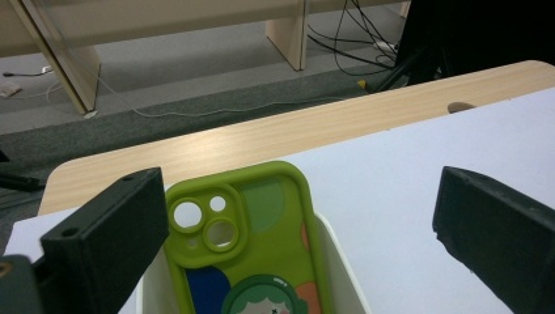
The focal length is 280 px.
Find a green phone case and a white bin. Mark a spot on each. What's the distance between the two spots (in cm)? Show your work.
Green phone case: at (253, 241), depth ≈ 14.5 cm
White bin: at (337, 268), depth ≈ 14.4 cm
Difference across the image ≈ 4.5 cm
Depth difference = 14.5 − 14.4 = 0.1 cm
Straight-line distance = √(difference across the image² + depth difference²) = √(4.5² + 0.1²) = 4.5 cm
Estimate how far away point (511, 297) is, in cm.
6.9
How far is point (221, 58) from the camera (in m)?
1.872
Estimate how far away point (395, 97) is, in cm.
43.9
